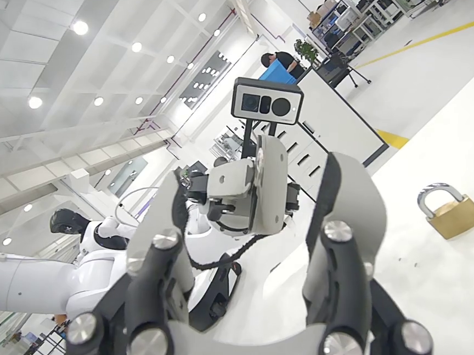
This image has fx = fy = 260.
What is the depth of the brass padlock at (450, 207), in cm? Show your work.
True size ≈ 4.2 cm
Edges: (432, 226), (463, 195)
Size in the image = √((463 − 432)² + (226 − 195)²) = 44 px
Distance from the camera = focal length × true size / size in the image = 260 × 4.2 / 44 = 24.8 cm
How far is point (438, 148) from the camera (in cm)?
37.6
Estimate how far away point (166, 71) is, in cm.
554.4
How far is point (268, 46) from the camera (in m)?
5.976
